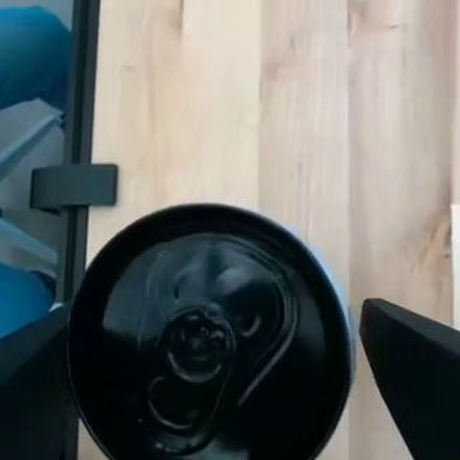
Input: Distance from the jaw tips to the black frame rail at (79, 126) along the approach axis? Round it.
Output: 0.19 m
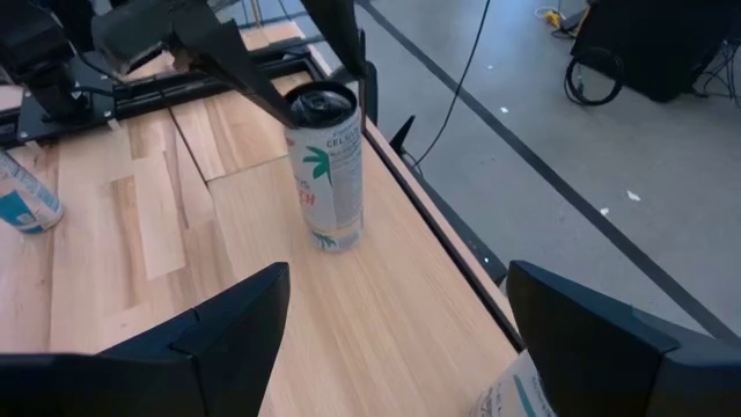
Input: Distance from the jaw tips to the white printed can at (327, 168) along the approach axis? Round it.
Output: 0.18 m
